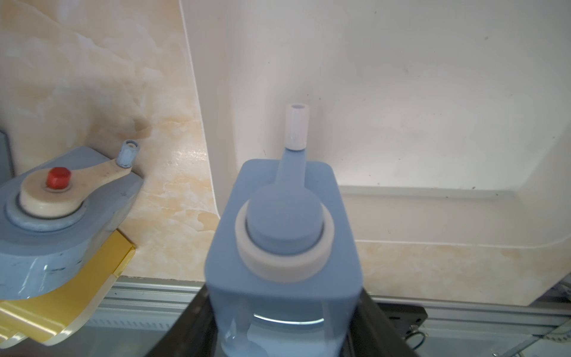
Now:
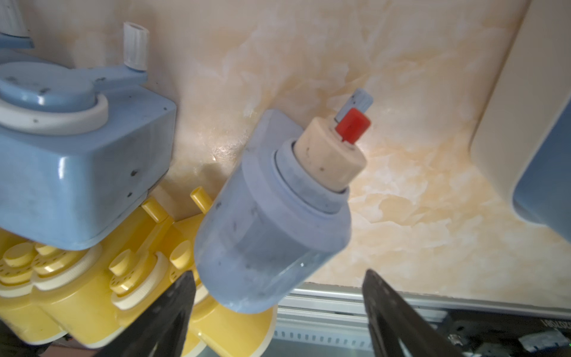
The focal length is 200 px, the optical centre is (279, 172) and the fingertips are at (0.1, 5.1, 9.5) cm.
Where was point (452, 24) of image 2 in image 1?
[192, 103]
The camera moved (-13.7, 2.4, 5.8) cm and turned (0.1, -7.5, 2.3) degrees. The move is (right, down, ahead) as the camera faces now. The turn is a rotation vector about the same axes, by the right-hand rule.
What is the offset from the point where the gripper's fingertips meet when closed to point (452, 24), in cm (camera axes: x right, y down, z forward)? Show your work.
In image 1: (192, 103)
Lens distortion: small
Without the rotation = (192, 103) rotated by (-0.1, 7.5, -2.3) degrees = (219, 109)
Parallax in x = 219 - 452 = -233 px
Pixels from centre = 219 - 279 = -60 px
Depth = (focal length · move right - pixels from centre · move ahead) / parallax = (200 · (-13.7) - (-60) · 5.8) / (-233) = (-2740 - (-348)) / (-233) = -2392 / (-233) = 10.3 cm
Right of the camera ≈ 9.0 cm
Down from the camera ≈ -7.1 cm
From the fingertips = (right, down, depth) - fingertips = (9.0, -7.1, 10.3) - (0.1, 5.1, 9.5) = (8.9, -12.2, 0.8) cm
Between the fingers? no
